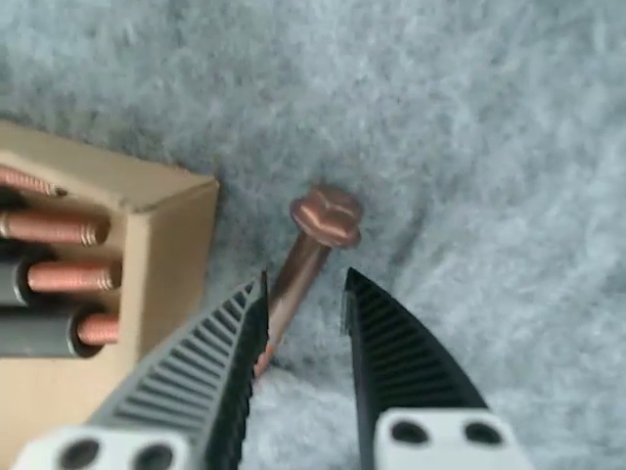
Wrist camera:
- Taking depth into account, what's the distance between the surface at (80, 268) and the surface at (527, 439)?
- Roughly 17.0 centimeters
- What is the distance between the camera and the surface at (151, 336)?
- Roughly 12.5 centimeters
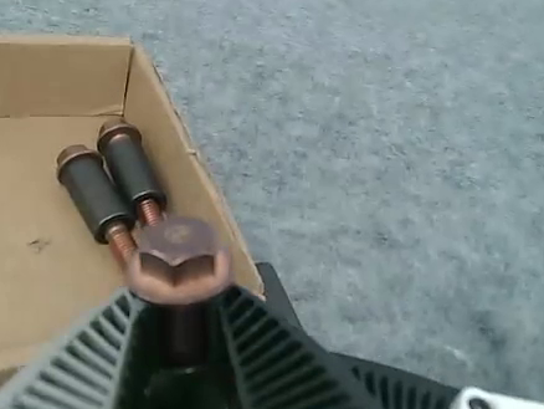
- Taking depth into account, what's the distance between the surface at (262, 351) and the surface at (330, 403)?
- Roughly 1.7 centimeters
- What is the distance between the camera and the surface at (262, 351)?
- Roughly 10.1 centimeters
